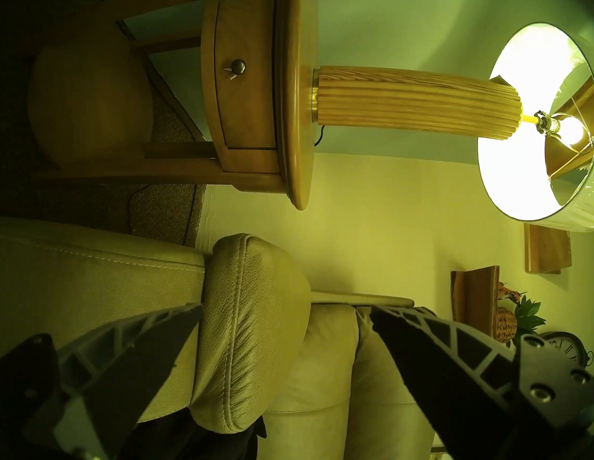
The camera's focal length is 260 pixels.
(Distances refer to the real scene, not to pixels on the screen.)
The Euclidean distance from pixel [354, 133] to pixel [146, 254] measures 48.9 in.
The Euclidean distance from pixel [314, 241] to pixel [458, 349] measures 48.6 in.
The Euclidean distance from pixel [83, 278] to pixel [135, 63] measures 30.4 in.
